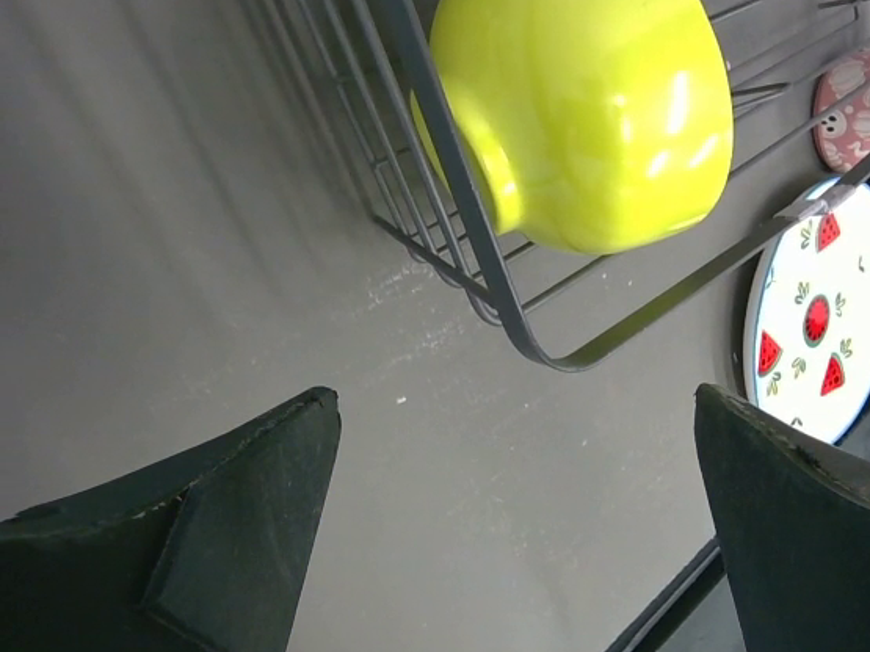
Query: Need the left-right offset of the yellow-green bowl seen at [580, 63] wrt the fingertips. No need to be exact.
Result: 16 mm right.
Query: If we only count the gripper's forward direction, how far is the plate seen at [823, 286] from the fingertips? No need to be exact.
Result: 240 mm.
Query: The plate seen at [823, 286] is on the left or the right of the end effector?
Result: Right.
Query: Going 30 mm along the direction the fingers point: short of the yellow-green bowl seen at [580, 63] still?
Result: Yes.
